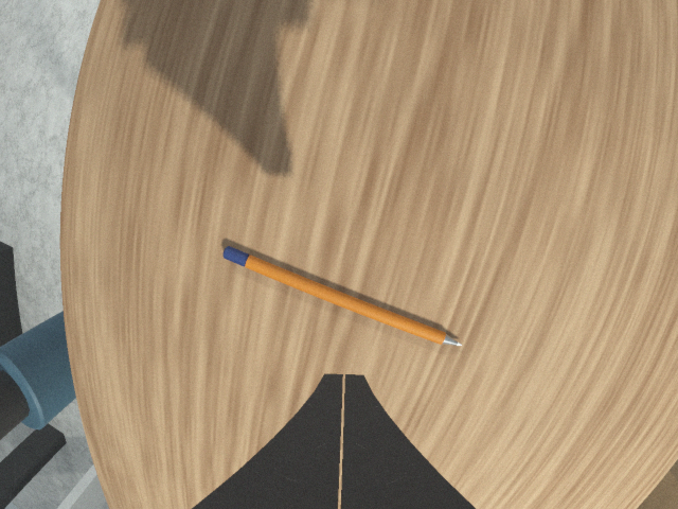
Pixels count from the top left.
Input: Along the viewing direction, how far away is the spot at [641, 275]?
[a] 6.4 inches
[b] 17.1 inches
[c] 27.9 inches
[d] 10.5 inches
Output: [a] 6.4 inches
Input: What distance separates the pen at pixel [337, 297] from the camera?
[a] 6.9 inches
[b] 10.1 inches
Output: [a] 6.9 inches
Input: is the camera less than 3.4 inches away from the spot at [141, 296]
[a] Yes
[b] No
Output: [b] No
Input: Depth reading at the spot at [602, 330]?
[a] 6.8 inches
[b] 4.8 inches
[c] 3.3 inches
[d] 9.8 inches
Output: [a] 6.8 inches
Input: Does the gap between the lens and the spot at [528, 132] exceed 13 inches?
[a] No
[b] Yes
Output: [a] No
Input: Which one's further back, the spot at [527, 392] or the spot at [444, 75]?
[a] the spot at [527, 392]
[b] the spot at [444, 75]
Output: [a] the spot at [527, 392]
